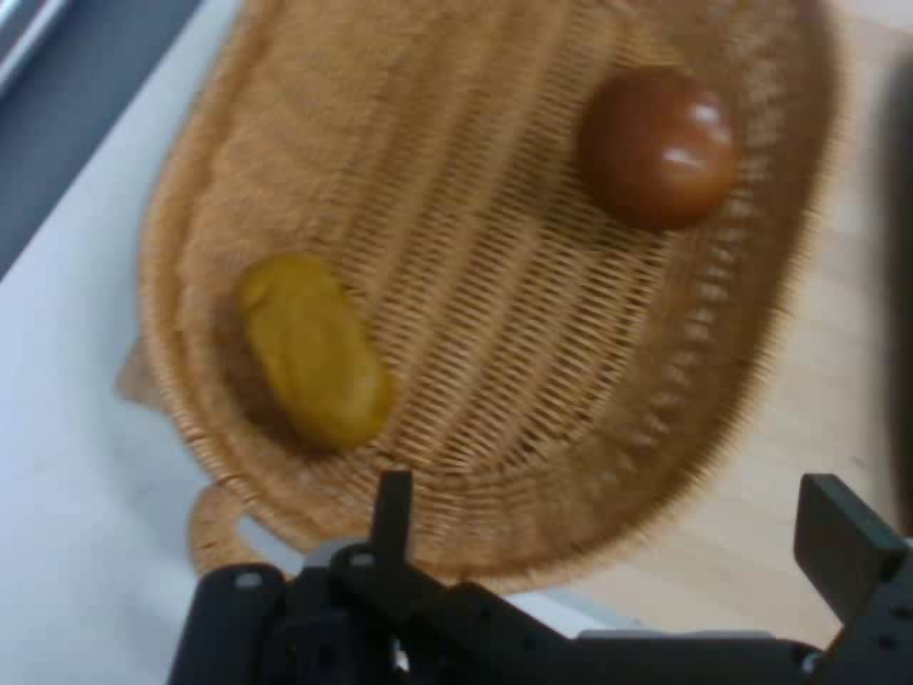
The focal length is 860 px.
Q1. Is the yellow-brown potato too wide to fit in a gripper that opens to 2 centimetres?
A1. Yes

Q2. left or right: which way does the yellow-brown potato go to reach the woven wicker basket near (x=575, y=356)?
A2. Right

